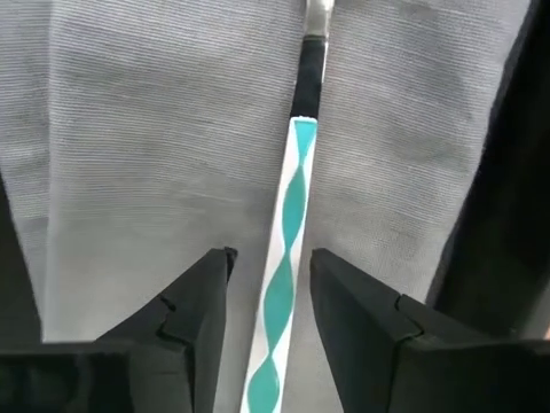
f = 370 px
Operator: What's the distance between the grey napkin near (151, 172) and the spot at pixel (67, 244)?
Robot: Somewhere around 1.4in.
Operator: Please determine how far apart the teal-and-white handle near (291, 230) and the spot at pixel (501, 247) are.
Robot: Approximately 2.4in.
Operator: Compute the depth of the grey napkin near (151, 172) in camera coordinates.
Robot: I'd say 3.9in.
